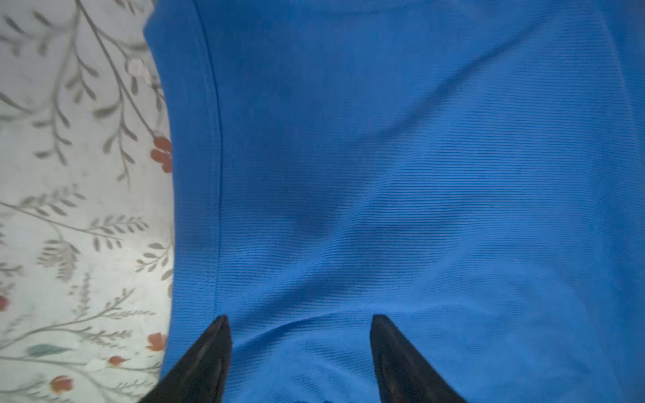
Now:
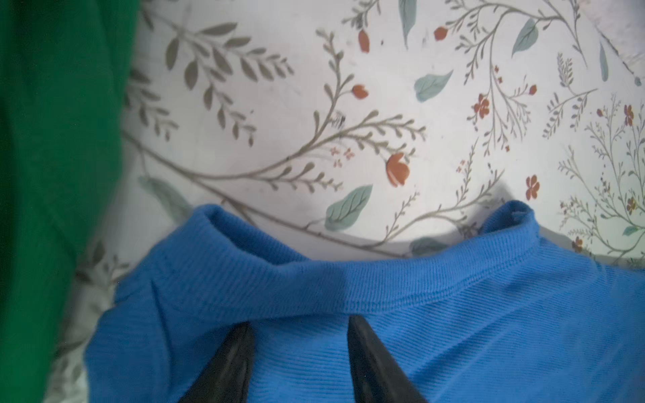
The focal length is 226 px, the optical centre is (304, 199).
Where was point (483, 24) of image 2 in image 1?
out of view
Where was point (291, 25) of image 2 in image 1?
out of view
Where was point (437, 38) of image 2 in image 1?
out of view
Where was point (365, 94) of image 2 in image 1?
out of view
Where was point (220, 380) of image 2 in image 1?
on the gripper
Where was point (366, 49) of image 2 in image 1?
out of view
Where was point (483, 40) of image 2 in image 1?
out of view
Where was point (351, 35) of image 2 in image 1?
out of view
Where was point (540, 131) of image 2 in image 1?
out of view
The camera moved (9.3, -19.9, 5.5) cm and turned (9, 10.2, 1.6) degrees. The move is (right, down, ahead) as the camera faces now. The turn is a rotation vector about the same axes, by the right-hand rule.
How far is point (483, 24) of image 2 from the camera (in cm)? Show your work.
In image 1: out of view, so can't triangulate
Estimated depth ≈ 13.8 cm
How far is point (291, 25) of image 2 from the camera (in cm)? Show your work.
In image 1: out of view, so can't triangulate
Estimated depth ≈ 10.0 cm
